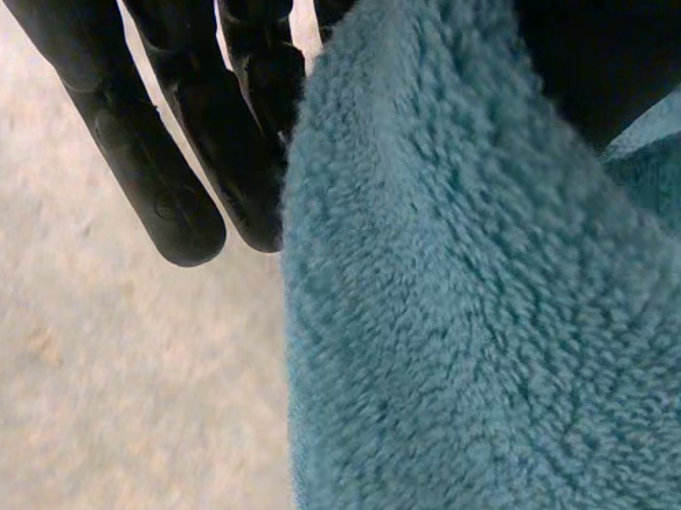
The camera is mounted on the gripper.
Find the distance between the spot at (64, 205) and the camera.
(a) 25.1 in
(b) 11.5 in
a
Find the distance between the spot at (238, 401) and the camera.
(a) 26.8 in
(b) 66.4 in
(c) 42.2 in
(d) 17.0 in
a
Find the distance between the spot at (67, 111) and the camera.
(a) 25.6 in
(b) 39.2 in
a
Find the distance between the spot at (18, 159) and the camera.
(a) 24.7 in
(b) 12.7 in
a
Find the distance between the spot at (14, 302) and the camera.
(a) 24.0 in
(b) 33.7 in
a
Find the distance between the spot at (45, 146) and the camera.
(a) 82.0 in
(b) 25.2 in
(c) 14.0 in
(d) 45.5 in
b
